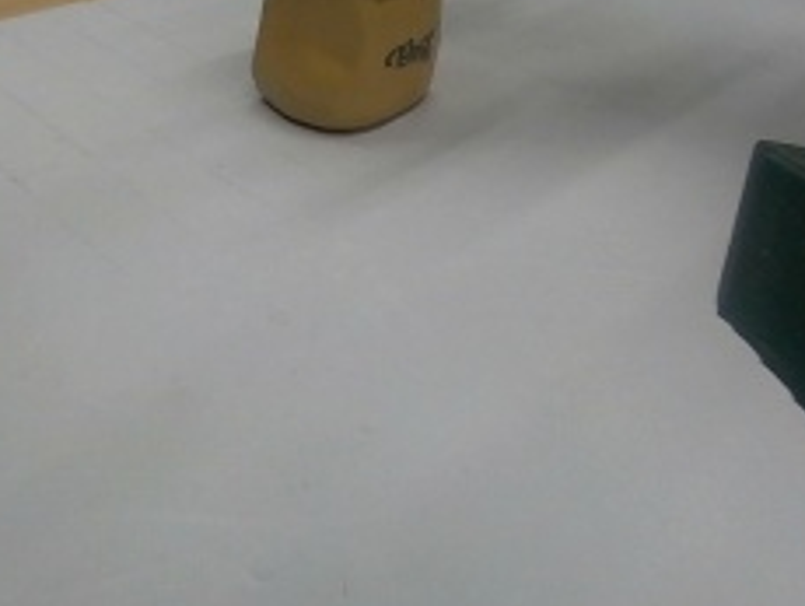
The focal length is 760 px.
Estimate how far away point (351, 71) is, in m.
0.306
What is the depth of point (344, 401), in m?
0.205
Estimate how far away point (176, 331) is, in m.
0.223
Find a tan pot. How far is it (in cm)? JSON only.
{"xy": [351, 15], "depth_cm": 29.5}
